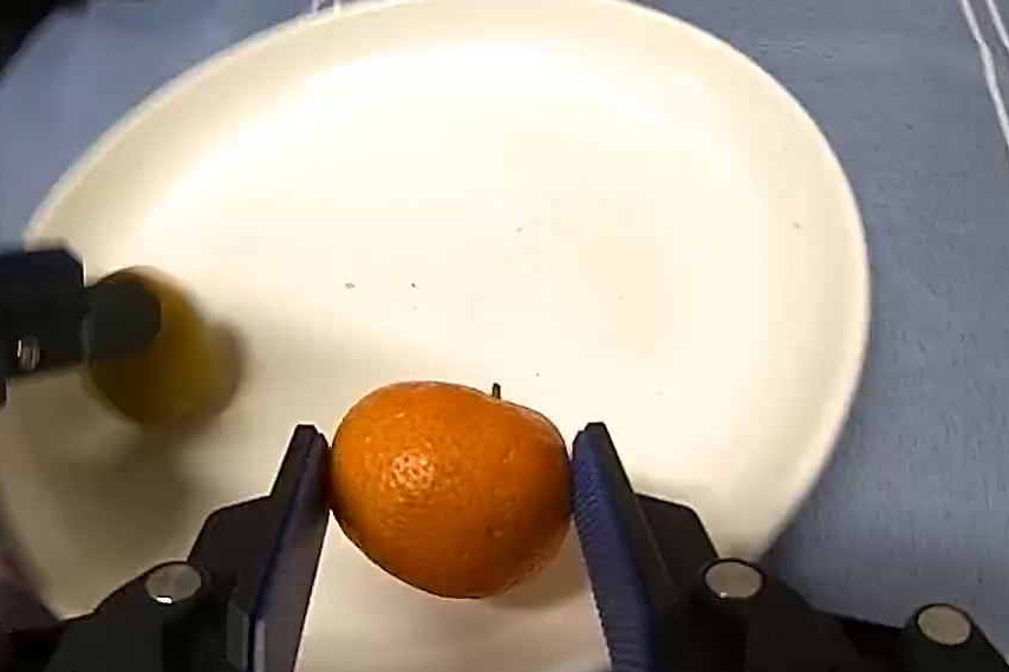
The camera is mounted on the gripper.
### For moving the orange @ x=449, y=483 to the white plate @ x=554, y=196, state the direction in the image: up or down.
Up

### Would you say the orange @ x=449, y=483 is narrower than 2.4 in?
Yes

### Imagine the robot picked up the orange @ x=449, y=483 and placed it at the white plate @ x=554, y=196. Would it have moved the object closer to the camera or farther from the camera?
Farther

